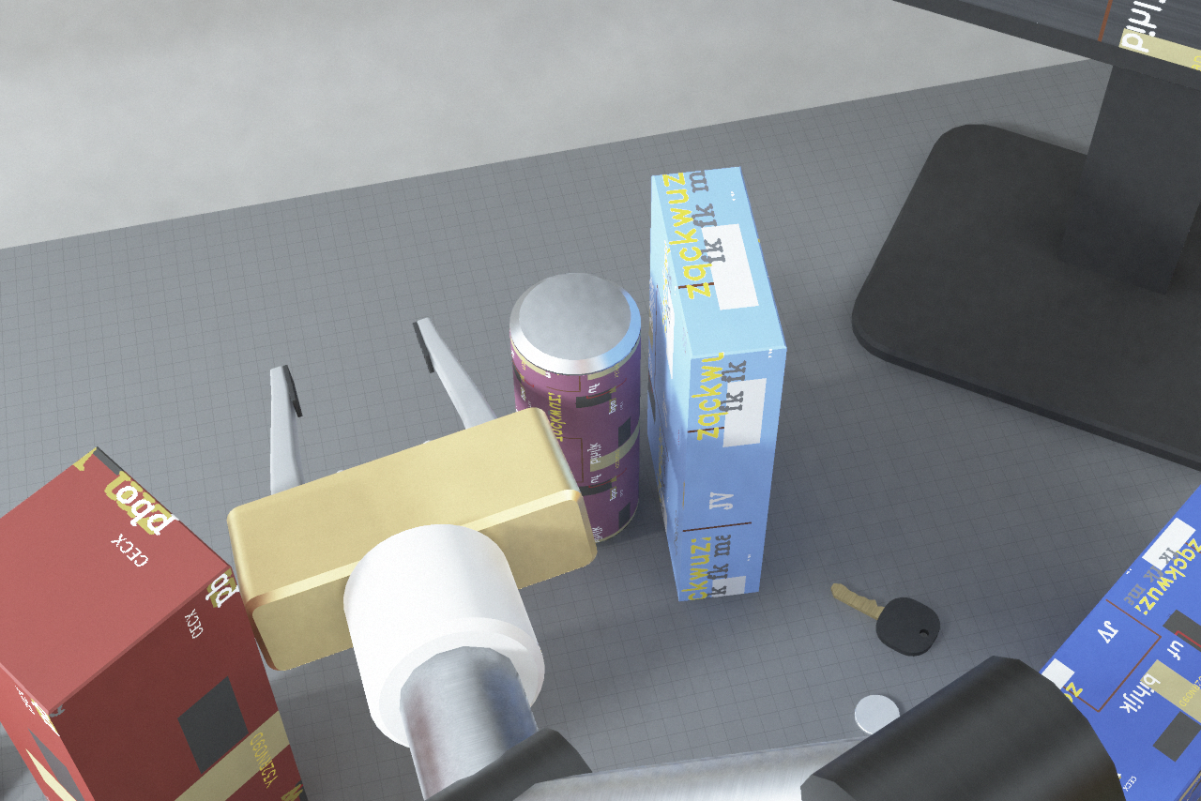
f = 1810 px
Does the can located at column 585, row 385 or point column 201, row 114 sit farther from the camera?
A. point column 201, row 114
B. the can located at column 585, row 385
A. point column 201, row 114
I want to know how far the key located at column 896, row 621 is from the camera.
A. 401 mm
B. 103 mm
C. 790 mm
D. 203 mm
C. 790 mm
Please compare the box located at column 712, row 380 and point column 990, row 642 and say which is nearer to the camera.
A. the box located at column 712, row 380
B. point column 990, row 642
A. the box located at column 712, row 380
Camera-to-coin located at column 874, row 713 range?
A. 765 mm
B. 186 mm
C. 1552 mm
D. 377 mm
A. 765 mm
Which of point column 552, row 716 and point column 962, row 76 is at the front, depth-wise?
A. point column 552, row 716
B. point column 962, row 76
A. point column 552, row 716
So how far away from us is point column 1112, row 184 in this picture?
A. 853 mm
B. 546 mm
A. 853 mm
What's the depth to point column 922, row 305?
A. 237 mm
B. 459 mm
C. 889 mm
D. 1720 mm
C. 889 mm
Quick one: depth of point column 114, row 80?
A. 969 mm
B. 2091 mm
A. 969 mm
